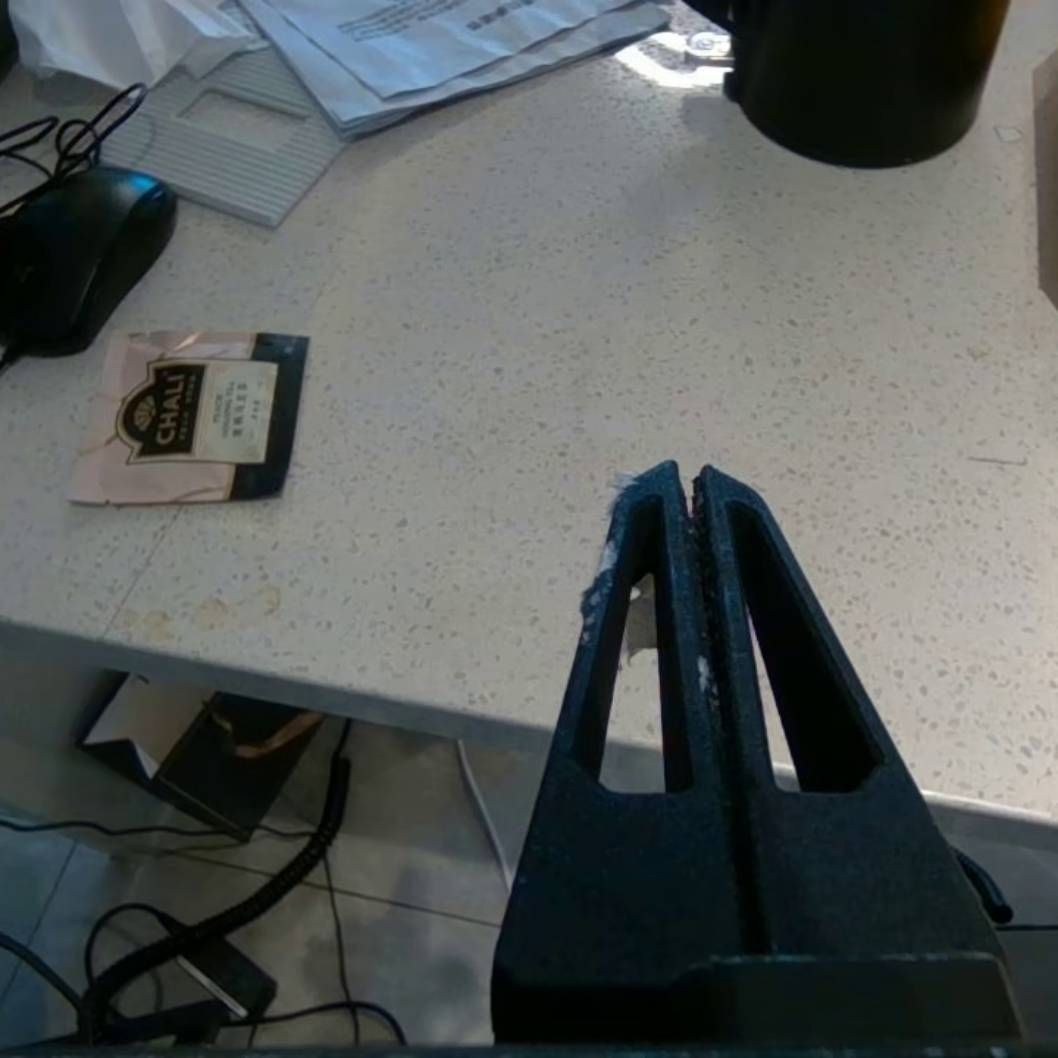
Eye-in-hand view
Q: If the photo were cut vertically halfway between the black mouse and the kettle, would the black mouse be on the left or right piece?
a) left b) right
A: a)
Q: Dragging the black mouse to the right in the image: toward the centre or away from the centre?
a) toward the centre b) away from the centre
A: a)
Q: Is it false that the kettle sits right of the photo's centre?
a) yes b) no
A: b)
